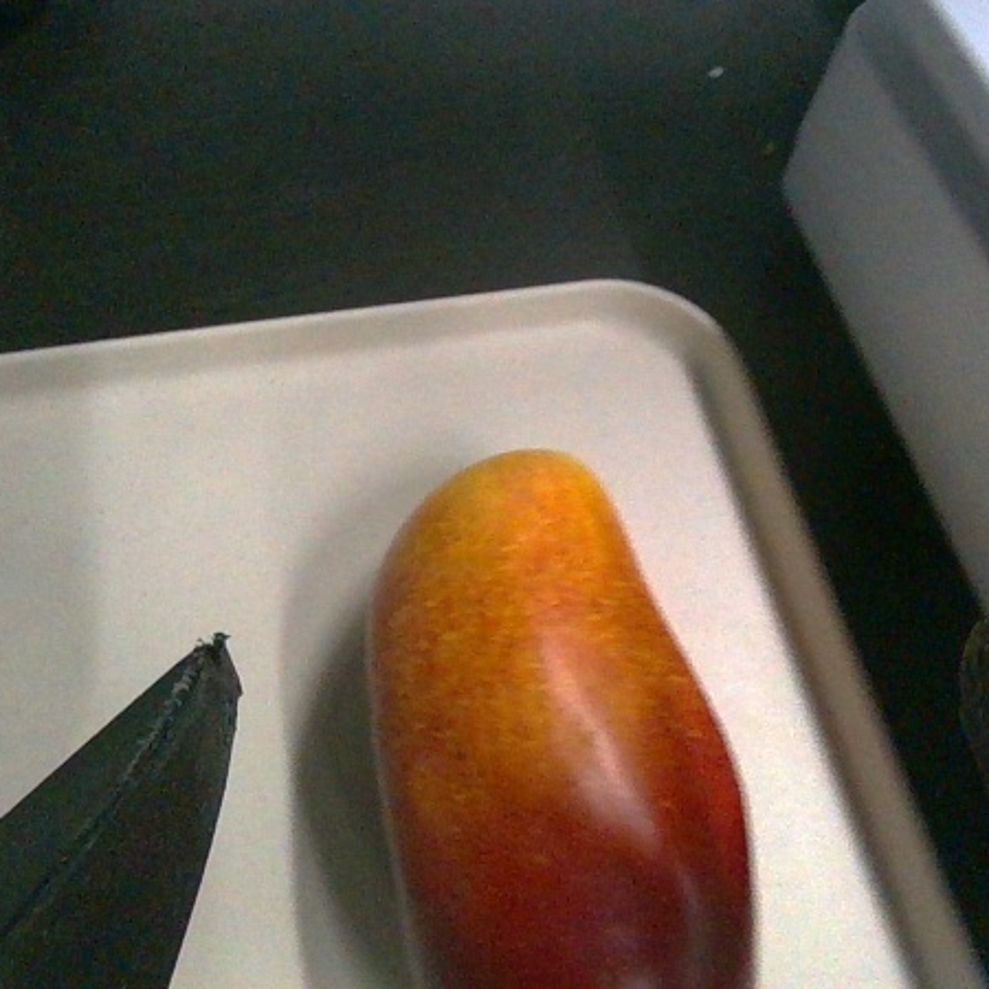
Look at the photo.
> How far should the hand move laterally to line up with the mango? Answer in millimetres.
4 mm to the left
> My camera shows the mango; should I move up or down in this frame to point straight at it?
down
> How far forward, along the gripper's axis, is the mango from the tips of the jaws? Answer in millimetres.
18 mm
